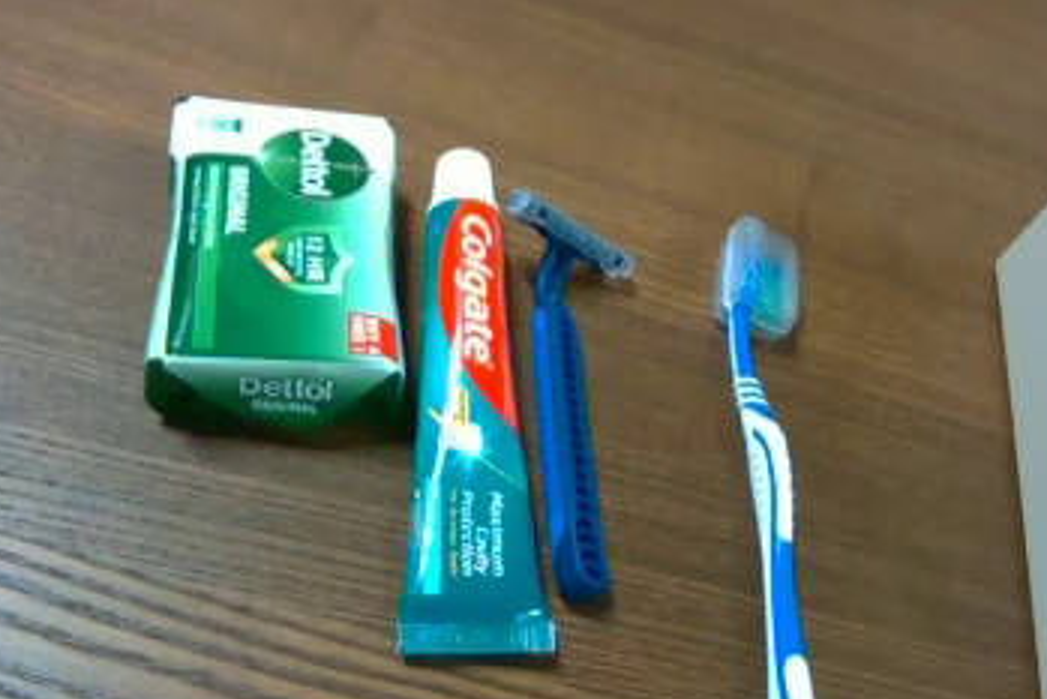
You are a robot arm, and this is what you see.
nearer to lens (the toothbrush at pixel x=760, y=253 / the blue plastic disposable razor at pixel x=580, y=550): blue plastic disposable razor
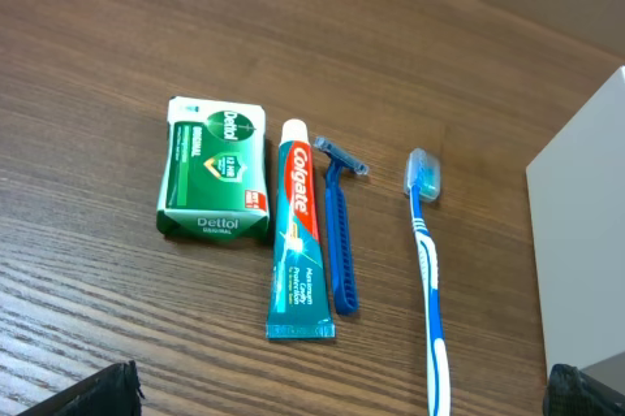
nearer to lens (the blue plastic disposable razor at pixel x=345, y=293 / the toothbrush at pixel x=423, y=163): blue plastic disposable razor
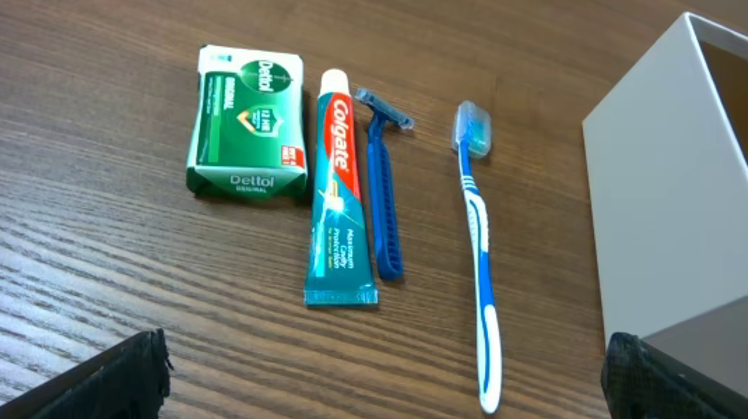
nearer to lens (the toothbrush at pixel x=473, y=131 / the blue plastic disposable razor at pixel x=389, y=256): blue plastic disposable razor
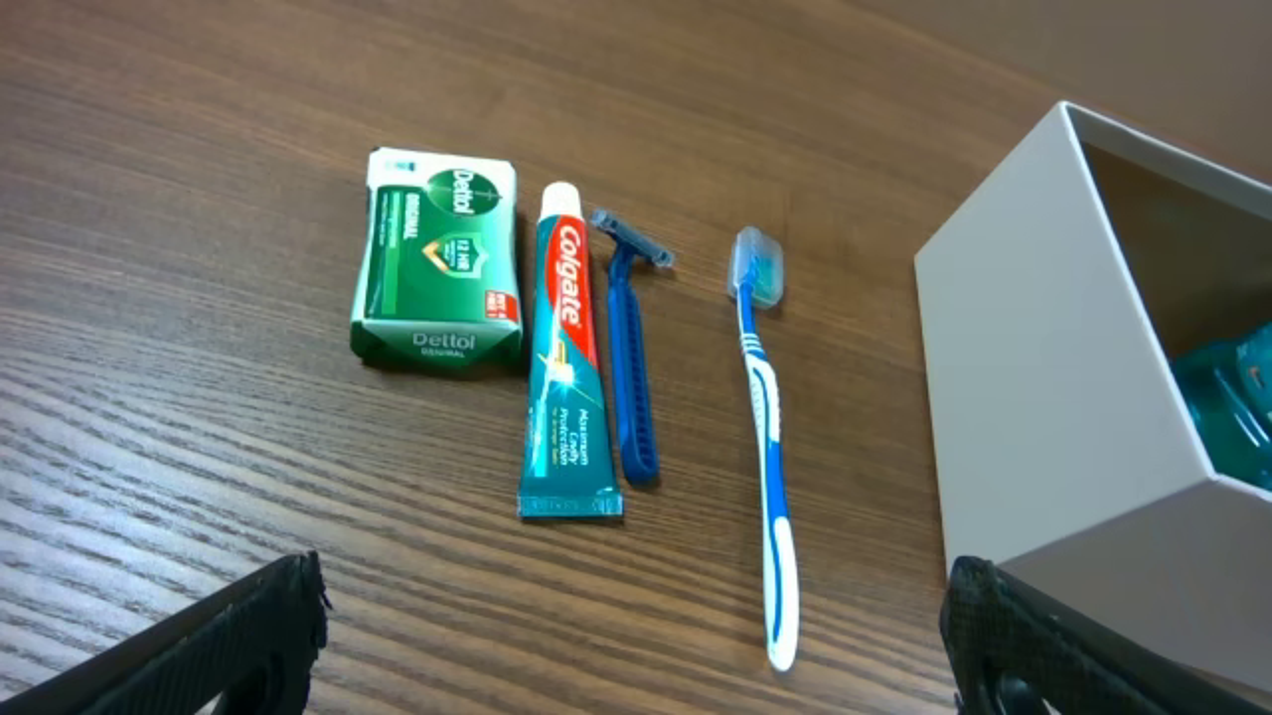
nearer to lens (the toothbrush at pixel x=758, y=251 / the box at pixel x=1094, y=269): box
